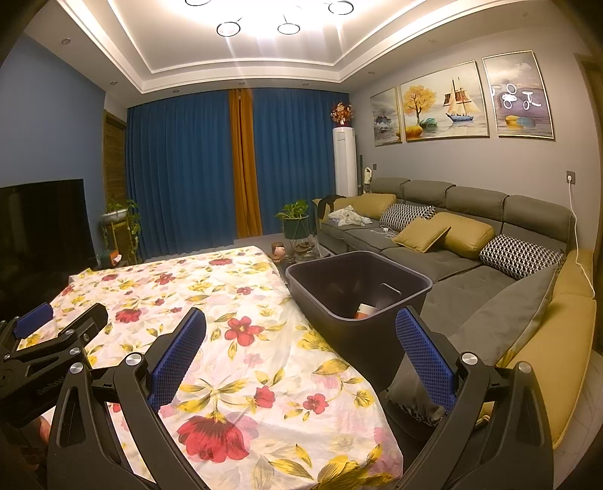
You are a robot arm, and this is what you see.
Which of the spot at pixel x=221, y=406 and the spot at pixel x=207, y=121 is at the greater distance from the camera? spot at pixel x=207, y=121
Which of the spot at pixel x=242, y=208 and the spot at pixel x=395, y=73 is at the greater distance from the camera? spot at pixel x=242, y=208
Which of the spot at pixel x=421, y=112 and the spot at pixel x=149, y=259 is at the greater distance from the camera? spot at pixel x=149, y=259
Would you say the spot at pixel x=341, y=163 sits under 150 cm away from the camera? Return a boolean. False
